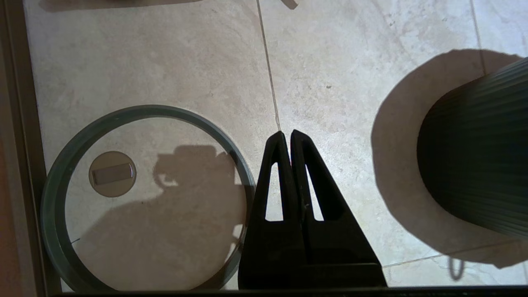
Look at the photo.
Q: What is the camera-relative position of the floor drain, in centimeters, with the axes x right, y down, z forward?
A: (-19.1, 2.2, 33.8)
